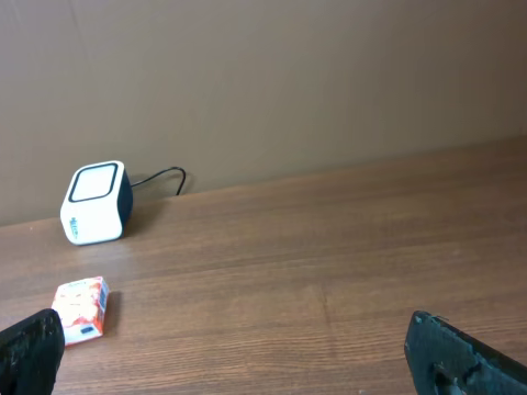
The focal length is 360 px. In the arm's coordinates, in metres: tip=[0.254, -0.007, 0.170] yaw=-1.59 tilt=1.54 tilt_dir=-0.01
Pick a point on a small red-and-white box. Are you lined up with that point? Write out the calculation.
Small red-and-white box: pixel (80, 295)
Where the gripper would land, going straight down: below the picture
Offset right in the picture ~ -0.198 m
Offset up in the picture ~ 0.223 m
Picture right, in the arm's axes = (cos(yaw), sin(yaw)) = (cos(-1.59), sin(-1.59)) = (-0.019, -1.000)
Picture up, in the arm's axes = (-sin(yaw), cos(yaw)) = (1.000, -0.019)
Move = offset right * picture right + offset up * picture up = -0.198 * (-0.019, -1.000) + 0.223 * (1.000, -0.019) = (0.227, 0.194) m
Goal = tip + move = (0.254, -0.007) + (0.227, 0.194) = (0.481, 0.187) m
Length of the move = sqrt(0.227**2 + 0.194**2) = 0.299 m
Lined up (within 0.02 m)? 0.299 >= 0.02, so no
